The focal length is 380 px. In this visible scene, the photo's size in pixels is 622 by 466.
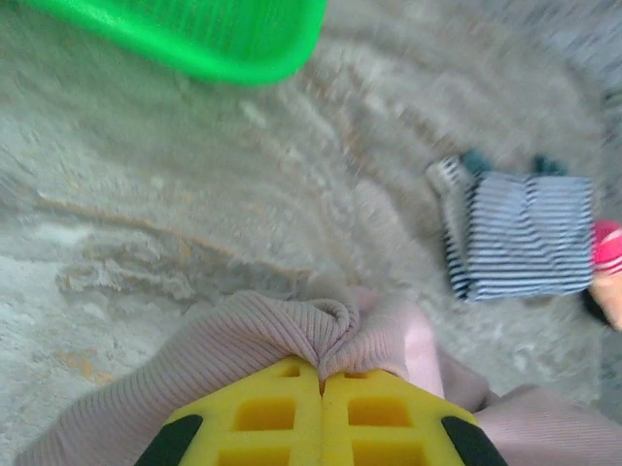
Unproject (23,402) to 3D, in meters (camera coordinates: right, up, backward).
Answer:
(-0.214, -0.124, -0.276)

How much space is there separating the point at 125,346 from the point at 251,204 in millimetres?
163

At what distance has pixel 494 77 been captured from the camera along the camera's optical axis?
0.557 metres

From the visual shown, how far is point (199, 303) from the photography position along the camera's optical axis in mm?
340

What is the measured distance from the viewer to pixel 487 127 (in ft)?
1.783

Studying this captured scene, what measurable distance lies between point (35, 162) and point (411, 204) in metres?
0.377

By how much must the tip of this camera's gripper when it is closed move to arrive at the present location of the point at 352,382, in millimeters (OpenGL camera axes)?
(6, 6, 18)

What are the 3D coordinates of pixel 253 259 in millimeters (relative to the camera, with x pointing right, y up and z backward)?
(-60, -25, -366)

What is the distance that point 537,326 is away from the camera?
1.887 ft

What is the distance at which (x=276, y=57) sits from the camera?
28.6 cm

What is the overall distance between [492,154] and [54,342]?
55.6cm

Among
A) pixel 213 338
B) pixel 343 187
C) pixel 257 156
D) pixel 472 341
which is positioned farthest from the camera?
pixel 472 341

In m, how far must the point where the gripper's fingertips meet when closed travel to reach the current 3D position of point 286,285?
0.290

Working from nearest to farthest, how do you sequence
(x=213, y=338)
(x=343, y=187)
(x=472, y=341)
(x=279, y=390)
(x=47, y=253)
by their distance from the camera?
1. (x=279, y=390)
2. (x=213, y=338)
3. (x=47, y=253)
4. (x=343, y=187)
5. (x=472, y=341)

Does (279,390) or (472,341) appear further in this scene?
(472,341)

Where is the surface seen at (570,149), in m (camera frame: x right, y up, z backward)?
(0.439, 0.144, -0.649)

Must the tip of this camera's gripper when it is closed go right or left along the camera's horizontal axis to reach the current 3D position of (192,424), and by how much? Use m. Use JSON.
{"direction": "left", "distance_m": 0.021}

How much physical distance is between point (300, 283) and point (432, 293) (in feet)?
0.606

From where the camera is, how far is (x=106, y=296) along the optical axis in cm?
30.5

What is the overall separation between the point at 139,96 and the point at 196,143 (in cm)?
6.0

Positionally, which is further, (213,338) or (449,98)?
(449,98)

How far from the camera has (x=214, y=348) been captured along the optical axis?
3.60 inches

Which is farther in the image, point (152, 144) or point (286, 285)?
point (286, 285)

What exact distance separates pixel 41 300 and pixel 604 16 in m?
0.792

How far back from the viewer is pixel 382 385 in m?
0.073

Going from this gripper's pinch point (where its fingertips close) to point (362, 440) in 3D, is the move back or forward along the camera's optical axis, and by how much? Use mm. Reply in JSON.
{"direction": "back", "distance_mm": 36}

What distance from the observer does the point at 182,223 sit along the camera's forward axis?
33.6cm
